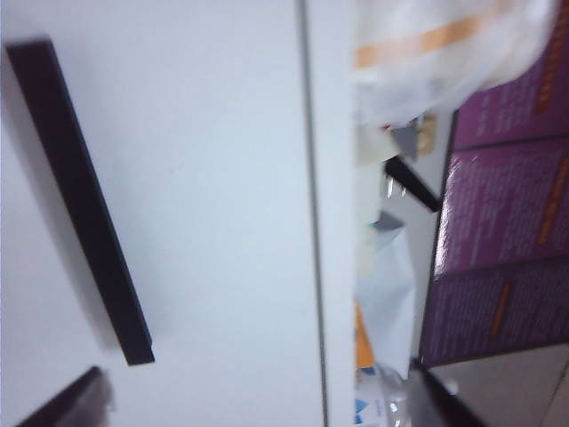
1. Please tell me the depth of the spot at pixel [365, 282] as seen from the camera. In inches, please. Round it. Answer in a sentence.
The camera is separated from the spot at pixel [365, 282] by 24 inches.
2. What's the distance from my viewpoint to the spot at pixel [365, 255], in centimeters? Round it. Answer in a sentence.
The distance between the lens and the spot at pixel [365, 255] is 32 centimeters.
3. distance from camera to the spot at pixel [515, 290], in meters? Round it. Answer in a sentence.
The range from the camera to the spot at pixel [515, 290] is 1.21 meters.
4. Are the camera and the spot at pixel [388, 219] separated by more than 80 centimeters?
no
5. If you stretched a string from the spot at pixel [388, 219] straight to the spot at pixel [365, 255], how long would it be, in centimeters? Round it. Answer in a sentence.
The 3D distance between the spot at pixel [388, 219] and the spot at pixel [365, 255] comes to 31 centimeters.
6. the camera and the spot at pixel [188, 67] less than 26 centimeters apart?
yes
